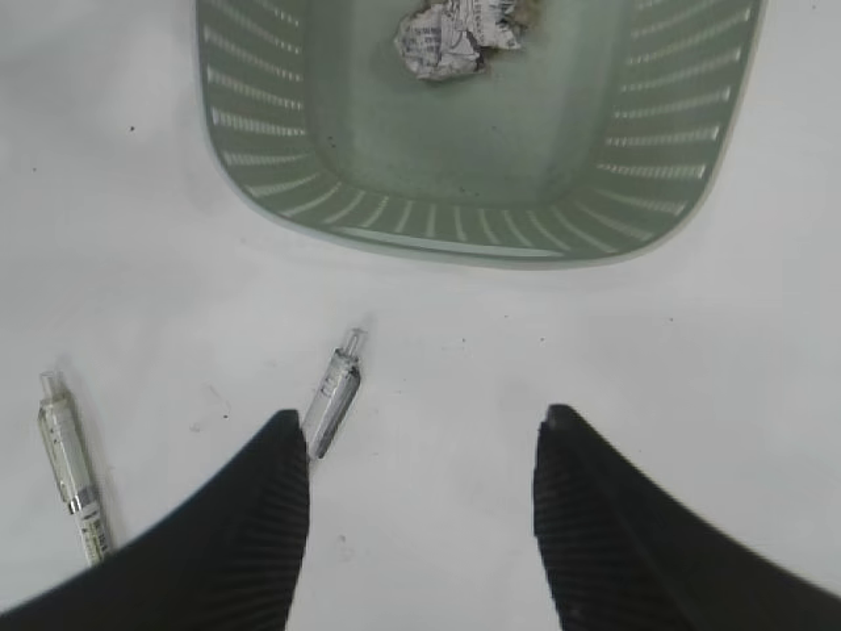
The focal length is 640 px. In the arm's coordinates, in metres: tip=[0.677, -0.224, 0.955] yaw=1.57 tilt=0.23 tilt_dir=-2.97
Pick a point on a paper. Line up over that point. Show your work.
Paper: pixel (442, 40)
Where the gripper would land: (424, 274)
Offset right in the picture ~ 0.007 m
Offset up in the picture ~ 0.093 m
Picture right, in the arm's axes = (cos(yaw), sin(yaw)) = (cos(1.57), sin(1.57)) = (0.001, 1.000)
Picture up, in the arm's axes = (-sin(yaw), cos(yaw)) = (-1.000, 0.001)
Move = offset right * picture right + offset up * picture up = 0.007 * (0.001, 1.000) + 0.093 * (-1.000, 0.001) = (-0.093, 0.007) m
Goal = tip + move = (0.677, -0.224) + (-0.093, 0.007) = (0.584, -0.217) m
Length of the move = sqrt((-0.093)**2 + 0.007**2) = 0.093 m
Lined up before moving (within 0.02 m)? 0.093 >= 0.02, so no
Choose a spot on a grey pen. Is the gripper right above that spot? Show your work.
Grey pen: pixel (57, 414)
Where the gripper would land: (424, 274)
Offset right in the picture ~ -0.159 m
Offset up in the picture ~ -0.059 m
Picture right, in the arm's axes = (cos(yaw), sin(yaw)) = (cos(1.57), sin(1.57)) = (0.001, 1.000)
Picture up, in the arm's axes = (-sin(yaw), cos(yaw)) = (-1.000, 0.001)
Move = offset right * picture right + offset up * picture up = -0.159 * (0.001, 1.000) + (-0.059) * (-1.000, 0.001) = (0.059, -0.159) m
Goal = tip + move = (0.677, -0.224) + (0.059, -0.159) = (0.736, -0.383) m
Length of the move = sqrt(0.059**2 + (-0.159)**2) = 0.170 m
Lined up (within 0.02 m)? 0.170 >= 0.02, so no
